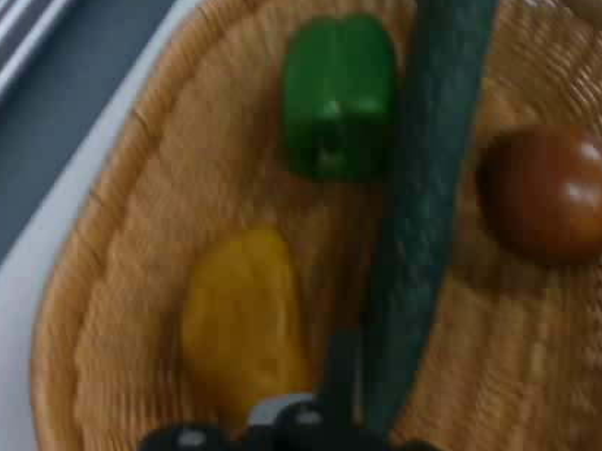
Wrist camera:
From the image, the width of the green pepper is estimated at 5.7 cm.
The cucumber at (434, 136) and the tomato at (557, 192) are 6.2 cm apart.
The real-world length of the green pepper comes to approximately 8.4 cm.
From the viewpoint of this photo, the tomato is 40.8 cm away.
